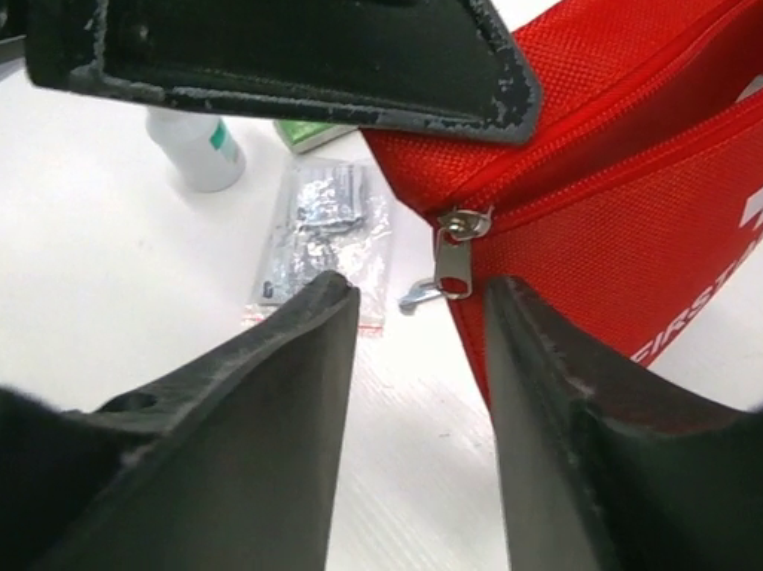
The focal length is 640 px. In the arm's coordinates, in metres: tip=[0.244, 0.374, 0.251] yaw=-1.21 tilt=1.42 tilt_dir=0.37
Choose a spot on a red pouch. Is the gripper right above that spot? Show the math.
Red pouch: at (620, 213)
Where the gripper would land: (453, 468)
Gap right in the picture ≈ 0.046 m
Gap up in the picture ≈ 0.011 m
Picture right, in the arm's axes = (cos(yaw), sin(yaw)) = (cos(-1.21), sin(-1.21)) = (0.353, -0.936)
Picture up, in the arm's axes = (-sin(yaw), cos(yaw)) = (0.936, 0.353)
Move = gap right * picture right + gap up * picture up = 0.046 * (0.353, -0.936) + 0.011 * (0.936, 0.353) = (0.027, -0.039) m
Target = tip + move = (0.244, 0.374) + (0.027, -0.039) = (0.271, 0.335) m
Length of the move = sqrt(0.027^2 + (-0.039)^2) = 0.047 m
Lined up (within 0.02 m)? 0.047 >= 0.02, so no
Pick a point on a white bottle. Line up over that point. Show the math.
White bottle: at (195, 140)
Where the gripper would land: (453, 468)
Gap right in the picture ≈ -0.160 m
Gap up in the picture ≈ 0.189 m
Picture right, in the arm's axes = (cos(yaw), sin(yaw)) = (cos(-1.21), sin(-1.21)) = (0.353, -0.936)
Picture up, in the arm's axes = (-sin(yaw), cos(yaw)) = (0.936, 0.353)
Move = gap right * picture right + gap up * picture up = -0.160 * (0.353, -0.936) + 0.189 * (0.936, 0.353) = (0.120, 0.216) m
Target = tip + move = (0.244, 0.374) + (0.120, 0.216) = (0.364, 0.590) m
Length of the move = sqrt(0.120^2 + 0.216^2) = 0.247 m
Lined up before moving (within 0.02 m)? 0.247 >= 0.02, so no
